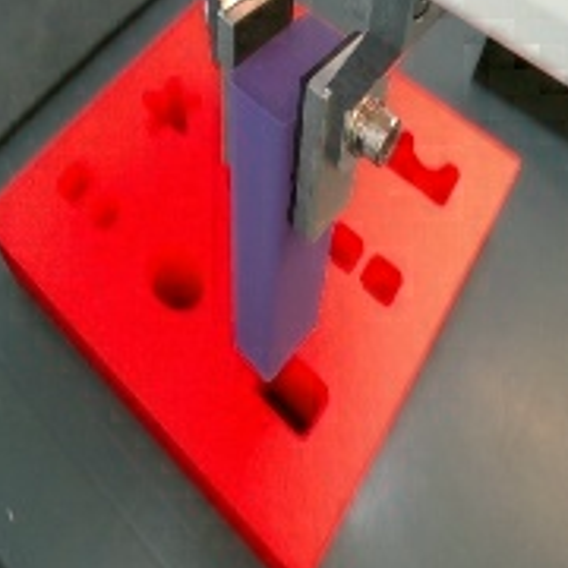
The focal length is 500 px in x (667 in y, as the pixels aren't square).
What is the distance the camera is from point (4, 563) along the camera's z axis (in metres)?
0.248

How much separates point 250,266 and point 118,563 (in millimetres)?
164

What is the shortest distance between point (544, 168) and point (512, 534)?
0.207 m

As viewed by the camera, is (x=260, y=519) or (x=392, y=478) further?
(x=392, y=478)

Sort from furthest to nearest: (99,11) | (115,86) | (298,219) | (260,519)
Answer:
(99,11), (115,86), (260,519), (298,219)

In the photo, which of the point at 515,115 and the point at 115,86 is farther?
the point at 515,115

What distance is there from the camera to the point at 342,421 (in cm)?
23.9

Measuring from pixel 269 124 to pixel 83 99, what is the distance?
30.6cm

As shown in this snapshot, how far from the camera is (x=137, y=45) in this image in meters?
0.401

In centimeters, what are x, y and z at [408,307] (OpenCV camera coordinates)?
(6.5, 0.9, 26.5)

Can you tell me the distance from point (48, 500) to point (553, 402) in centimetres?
29.4

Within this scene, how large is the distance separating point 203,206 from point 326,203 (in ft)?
0.529

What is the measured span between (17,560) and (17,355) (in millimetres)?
90

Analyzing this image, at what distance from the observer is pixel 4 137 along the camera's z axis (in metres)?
0.355

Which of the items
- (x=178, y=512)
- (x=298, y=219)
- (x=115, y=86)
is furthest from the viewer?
(x=115, y=86)

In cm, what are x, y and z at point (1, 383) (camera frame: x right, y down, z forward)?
(-16.8, 4.5, 28.4)

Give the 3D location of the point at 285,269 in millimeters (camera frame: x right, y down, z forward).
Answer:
(0, -3, 158)

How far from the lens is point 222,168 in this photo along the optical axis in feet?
0.961

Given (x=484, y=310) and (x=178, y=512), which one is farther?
(x=484, y=310)

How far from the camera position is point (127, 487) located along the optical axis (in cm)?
26.7

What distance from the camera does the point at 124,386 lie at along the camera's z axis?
244mm

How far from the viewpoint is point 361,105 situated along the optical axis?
105 millimetres

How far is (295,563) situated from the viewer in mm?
214
